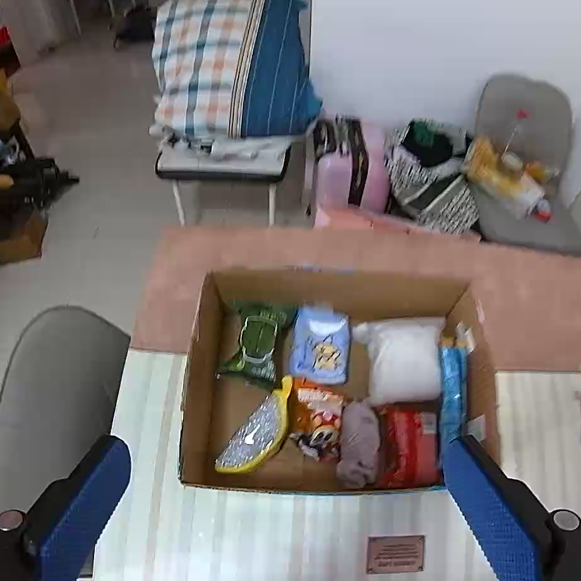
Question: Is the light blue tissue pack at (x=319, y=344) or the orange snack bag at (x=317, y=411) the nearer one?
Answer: the orange snack bag

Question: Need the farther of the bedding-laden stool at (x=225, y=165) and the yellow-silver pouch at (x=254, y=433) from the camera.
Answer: the bedding-laden stool

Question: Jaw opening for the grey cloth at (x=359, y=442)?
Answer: 4.7 centimetres

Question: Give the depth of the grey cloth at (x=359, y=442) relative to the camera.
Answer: 41.9 centimetres

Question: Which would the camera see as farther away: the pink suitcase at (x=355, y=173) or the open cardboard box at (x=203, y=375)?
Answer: the pink suitcase

